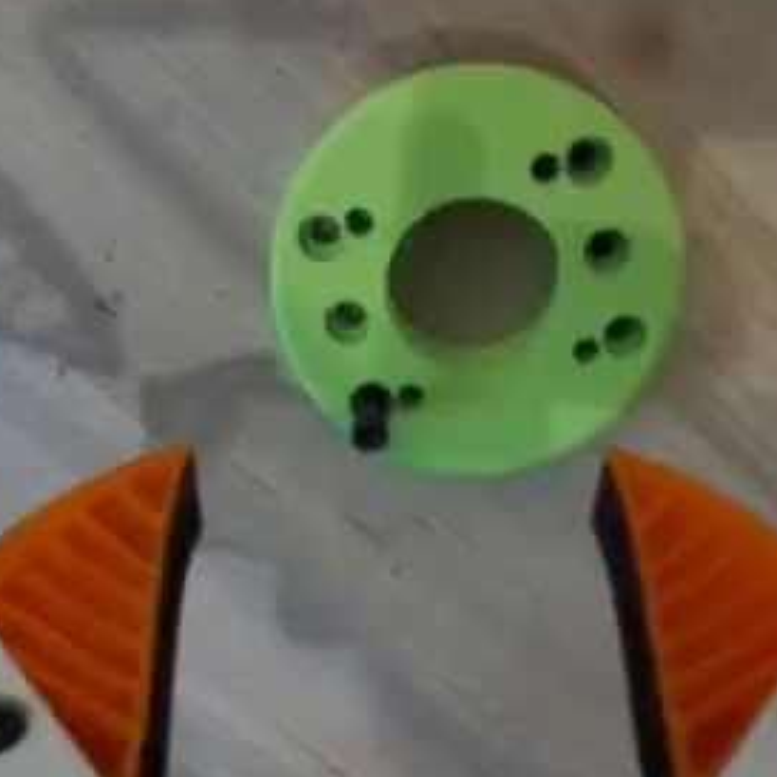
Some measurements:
Query: Give me the width of the green disc at (496, 135), please. (Unit: inches)
Result: Close to 3.5 in.
Query: If I'm looking through this camera, how far away is the green disc at (496, 135)? (Unit: inches)
Result: The green disc at (496, 135) sits about 8.3 in away.
